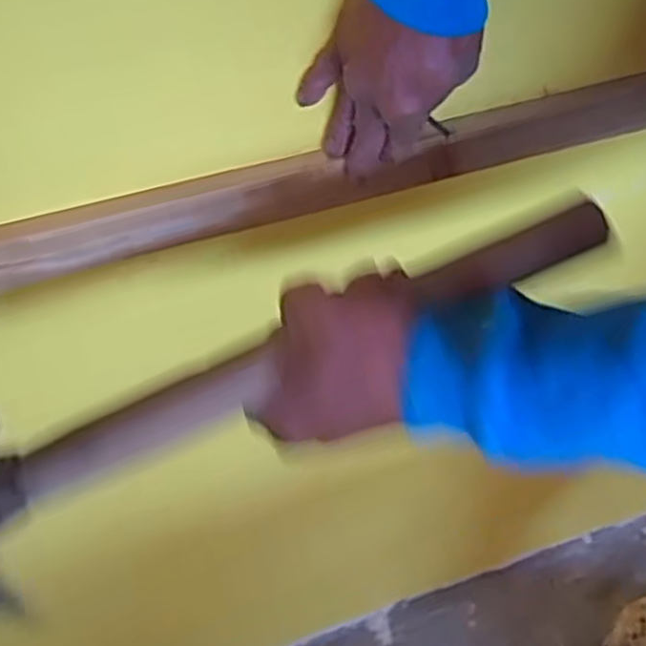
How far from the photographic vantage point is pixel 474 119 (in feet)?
1.596

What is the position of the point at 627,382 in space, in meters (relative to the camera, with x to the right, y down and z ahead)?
(0.119, 0.022, 0.288)

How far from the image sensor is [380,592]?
3.340 ft

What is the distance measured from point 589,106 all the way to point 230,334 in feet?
1.725

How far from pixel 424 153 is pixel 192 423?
22.5 centimetres

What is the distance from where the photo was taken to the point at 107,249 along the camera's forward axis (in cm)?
49.5

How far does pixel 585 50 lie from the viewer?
554 millimetres

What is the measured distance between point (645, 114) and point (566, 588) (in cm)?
68.7

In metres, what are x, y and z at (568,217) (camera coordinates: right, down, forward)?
(0.128, -0.055, 0.373)

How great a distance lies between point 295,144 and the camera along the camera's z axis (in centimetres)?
48.7

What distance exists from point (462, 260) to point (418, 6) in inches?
5.06

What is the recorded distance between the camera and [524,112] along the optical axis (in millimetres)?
481

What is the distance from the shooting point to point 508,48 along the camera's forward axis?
56.1cm

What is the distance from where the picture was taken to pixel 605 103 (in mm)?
478

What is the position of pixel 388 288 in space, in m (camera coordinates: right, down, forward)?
(0.032, -0.018, 0.359)

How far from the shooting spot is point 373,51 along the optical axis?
0.383 m

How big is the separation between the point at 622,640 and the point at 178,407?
0.733 metres
